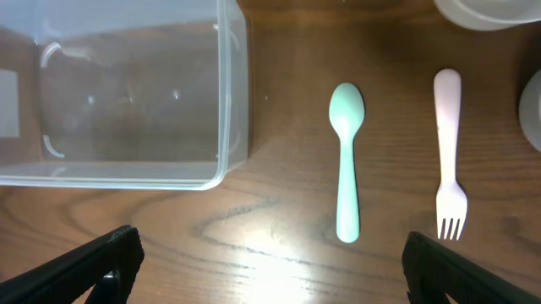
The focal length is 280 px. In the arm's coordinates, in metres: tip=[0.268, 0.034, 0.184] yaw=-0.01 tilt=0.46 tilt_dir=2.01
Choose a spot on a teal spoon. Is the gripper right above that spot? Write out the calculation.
Teal spoon: pixel (347, 109)
Where the gripper would land: (308, 181)
Error right in the image ~ 0.036 m
Error up in the image ~ 0.072 m
Image right, in the arm's axes = (cos(yaw), sin(yaw)) = (cos(-0.01), sin(-0.01)) = (1.000, -0.010)
Image up, in the arm's axes = (-sin(yaw), cos(yaw)) = (0.010, 1.000)
Move = error right * image right + error up * image up = 0.036 * (1.000, -0.010) + 0.072 * (0.010, 1.000) = (0.037, 0.072) m
Target = tip + move = (0.268, 0.034) + (0.037, 0.072) = (0.305, 0.106) m
Length of the move = sqrt(0.037**2 + 0.072**2) = 0.081 m
Lined up (within 0.02 m)? 0.081 >= 0.02, so no
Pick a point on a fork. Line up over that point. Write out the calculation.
Fork: pixel (451, 199)
Where the gripper would land: (308, 181)
Error right in the image ~ 0.131 m
Error up in the image ~ -0.012 m
Image right, in the arm's axes = (cos(yaw), sin(yaw)) = (cos(-0.01), sin(-0.01)) = (1.000, -0.010)
Image up, in the arm's axes = (-sin(yaw), cos(yaw)) = (0.010, 1.000)
Move = error right * image right + error up * image up = 0.131 * (1.000, -0.010) + (-0.012) * (0.010, 1.000) = (0.131, -0.013) m
Target = tip + move = (0.268, 0.034) + (0.131, -0.013) = (0.399, 0.021) m
Length of the move = sqrt(0.131**2 + (-0.013)**2) = 0.132 m
Lined up before the move (within 0.02 m)? 0.132 >= 0.02, so no
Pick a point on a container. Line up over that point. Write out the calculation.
Container: pixel (124, 68)
Where the gripper would land: (308, 181)
Error right in the image ~ -0.219 m
Error up in the image ~ 0.129 m
Image right, in the arm's axes = (cos(yaw), sin(yaw)) = (cos(-0.01), sin(-0.01)) = (1.000, -0.010)
Image up, in the arm's axes = (-sin(yaw), cos(yaw)) = (0.010, 1.000)
Move = error right * image right + error up * image up = -0.219 * (1.000, -0.010) + 0.129 * (0.010, 1.000) = (-0.218, 0.131) m
Target = tip + move = (0.268, 0.034) + (-0.218, 0.131) = (0.050, 0.165) m
Length of the move = sqrt((-0.218)**2 + 0.131**2) = 0.254 m
Lined up before the move (within 0.02 m)? 0.254 >= 0.02, so no
